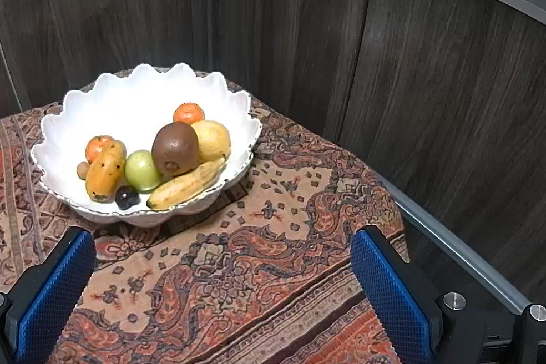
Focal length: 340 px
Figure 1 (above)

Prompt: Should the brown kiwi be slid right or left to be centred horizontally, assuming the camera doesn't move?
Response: right

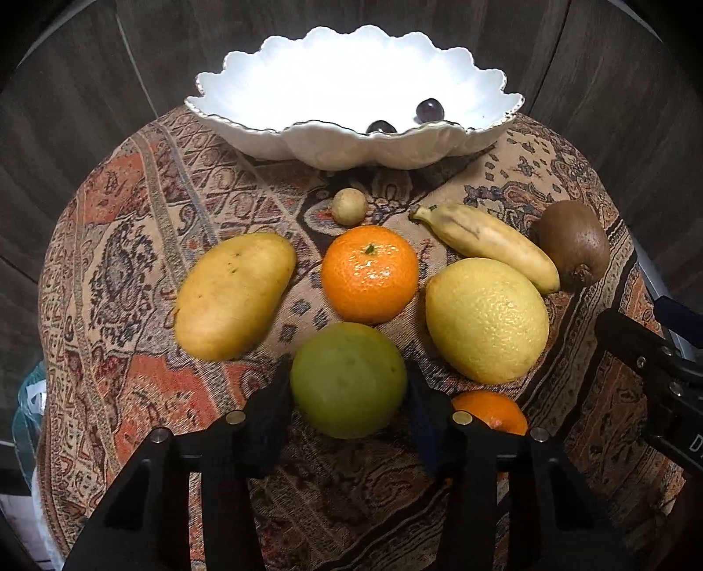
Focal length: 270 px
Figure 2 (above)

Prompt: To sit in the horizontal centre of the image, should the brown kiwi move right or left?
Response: left

